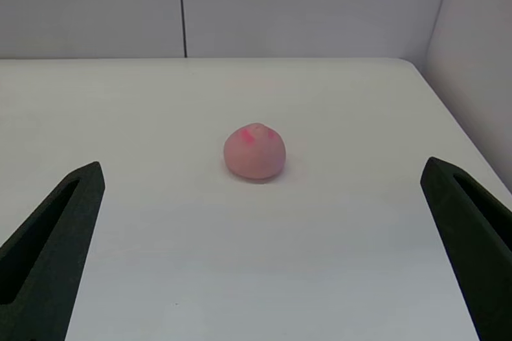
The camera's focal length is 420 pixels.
<question>From where this photo was taken, how far away is the peach? Tell me briefly.</question>
<answer>It's 401 mm away.</answer>
<question>What's the grasp width for the peach? Tell me briefly.</question>
<answer>Somewhere near 61 mm.</answer>
